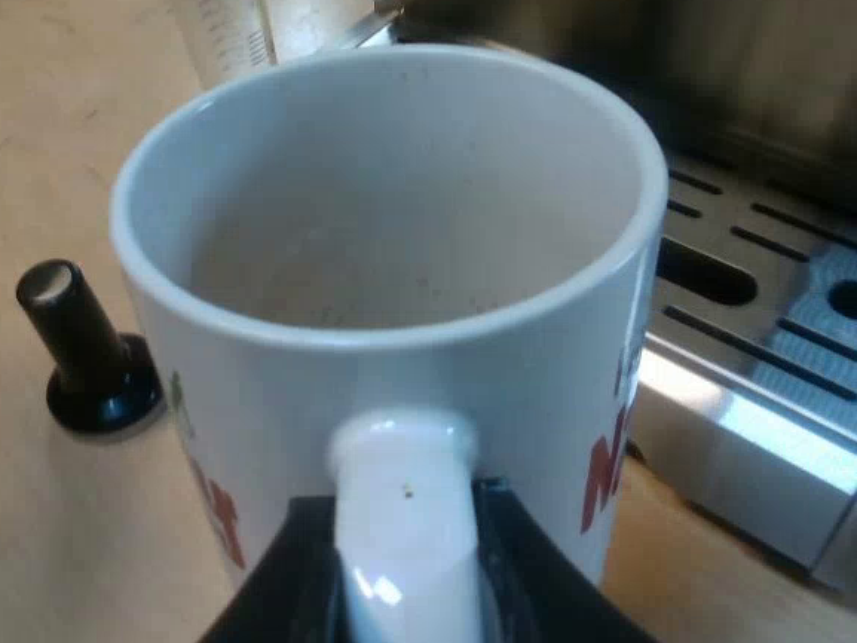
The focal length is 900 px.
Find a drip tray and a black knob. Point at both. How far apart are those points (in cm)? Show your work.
Drip tray: pixel (753, 349), depth: about 30.5 cm
Black knob: pixel (82, 349), depth: about 35.4 cm
Gap in the image plane: about 24.1 cm
Depth gap = 35.4 - 30.5 = 4.9 cm
Total distance = sqrt(gap in the image plane^2 + depth gap^2) = sqrt(24.1^2 + 4.9^2) = 24.6 cm
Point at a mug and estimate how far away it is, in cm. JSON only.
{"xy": [382, 230], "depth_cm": 17.9}
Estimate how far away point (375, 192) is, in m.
0.17
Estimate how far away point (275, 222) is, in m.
0.17
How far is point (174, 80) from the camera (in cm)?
54.9
